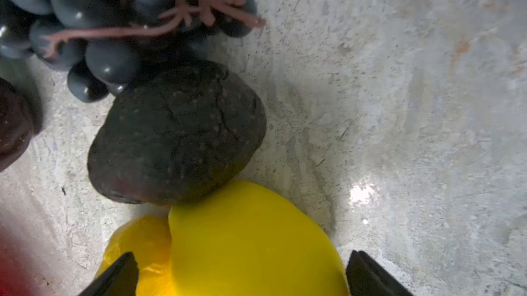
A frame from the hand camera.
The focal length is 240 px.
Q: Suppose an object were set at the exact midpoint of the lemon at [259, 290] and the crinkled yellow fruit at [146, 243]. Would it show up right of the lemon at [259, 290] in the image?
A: no
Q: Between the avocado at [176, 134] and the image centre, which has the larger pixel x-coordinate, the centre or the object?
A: the centre
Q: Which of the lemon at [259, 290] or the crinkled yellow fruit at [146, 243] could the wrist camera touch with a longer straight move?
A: the crinkled yellow fruit
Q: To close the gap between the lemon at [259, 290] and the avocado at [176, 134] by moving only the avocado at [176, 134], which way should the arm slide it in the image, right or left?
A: right
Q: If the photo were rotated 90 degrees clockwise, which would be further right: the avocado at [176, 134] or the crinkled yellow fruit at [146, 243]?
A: the avocado
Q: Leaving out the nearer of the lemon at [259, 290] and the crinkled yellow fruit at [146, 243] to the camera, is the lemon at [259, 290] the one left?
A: no
